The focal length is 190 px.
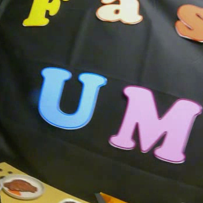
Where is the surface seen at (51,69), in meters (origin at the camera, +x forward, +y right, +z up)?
(0.917, -0.243, 0.188)

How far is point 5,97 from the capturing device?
96.3cm

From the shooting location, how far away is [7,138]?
93.5 cm

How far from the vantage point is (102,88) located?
0.848m

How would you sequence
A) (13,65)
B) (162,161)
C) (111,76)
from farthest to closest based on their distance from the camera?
1. (13,65)
2. (111,76)
3. (162,161)

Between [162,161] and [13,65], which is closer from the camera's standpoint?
[162,161]

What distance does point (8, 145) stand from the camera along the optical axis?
3.048 feet

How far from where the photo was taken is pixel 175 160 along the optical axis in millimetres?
741

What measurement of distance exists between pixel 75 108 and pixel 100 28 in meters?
0.470

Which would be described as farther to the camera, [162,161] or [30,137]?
[30,137]

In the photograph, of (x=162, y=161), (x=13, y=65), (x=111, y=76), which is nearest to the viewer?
(x=162, y=161)

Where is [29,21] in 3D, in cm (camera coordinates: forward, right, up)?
(98.7, -39.1, 56.1)

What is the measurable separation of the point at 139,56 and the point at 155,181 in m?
0.626

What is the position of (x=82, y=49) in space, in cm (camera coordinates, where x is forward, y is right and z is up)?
(89.1, -8.0, 28.9)

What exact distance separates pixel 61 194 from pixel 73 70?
2.166ft

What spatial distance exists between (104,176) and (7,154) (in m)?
0.554

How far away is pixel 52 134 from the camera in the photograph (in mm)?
875

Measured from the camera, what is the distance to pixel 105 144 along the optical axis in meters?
0.816

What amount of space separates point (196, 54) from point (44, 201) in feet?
3.193

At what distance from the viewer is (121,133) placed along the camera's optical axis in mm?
806

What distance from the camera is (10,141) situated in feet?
3.044

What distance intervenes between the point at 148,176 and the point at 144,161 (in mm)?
77

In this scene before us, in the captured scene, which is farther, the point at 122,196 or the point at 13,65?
the point at 13,65
